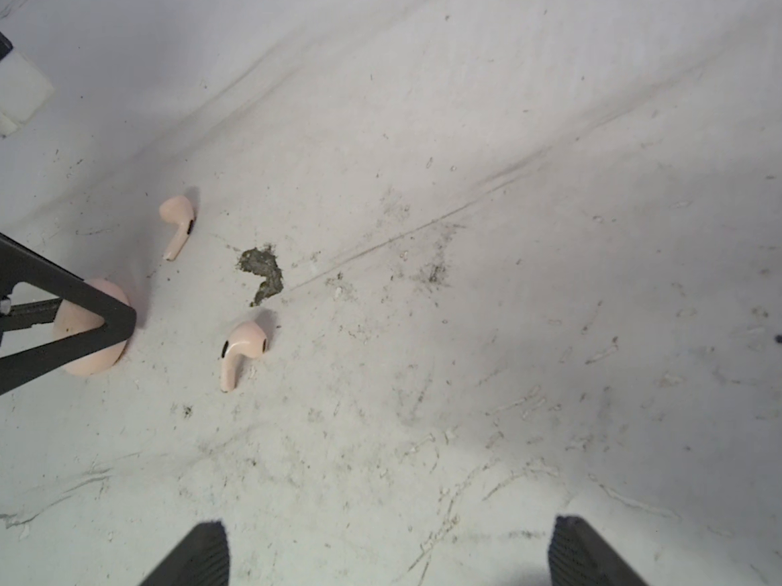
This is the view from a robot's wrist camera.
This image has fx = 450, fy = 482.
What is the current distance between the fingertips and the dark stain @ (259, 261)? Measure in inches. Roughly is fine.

Roughly 6 inches.

